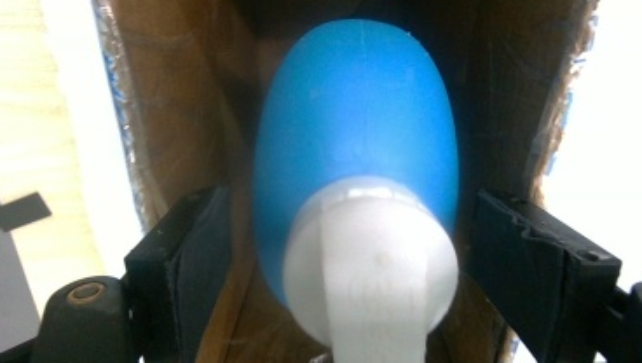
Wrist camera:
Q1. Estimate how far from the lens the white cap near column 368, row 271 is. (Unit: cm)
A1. About 6.2 cm

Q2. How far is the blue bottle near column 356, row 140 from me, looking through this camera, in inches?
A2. About 3.2 in

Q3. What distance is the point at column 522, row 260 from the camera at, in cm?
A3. About 7.5 cm

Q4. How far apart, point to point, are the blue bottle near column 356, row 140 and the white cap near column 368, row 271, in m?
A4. About 0.031 m

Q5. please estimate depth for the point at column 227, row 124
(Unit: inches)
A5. About 6.3 in

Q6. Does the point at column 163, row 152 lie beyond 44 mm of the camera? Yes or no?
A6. Yes

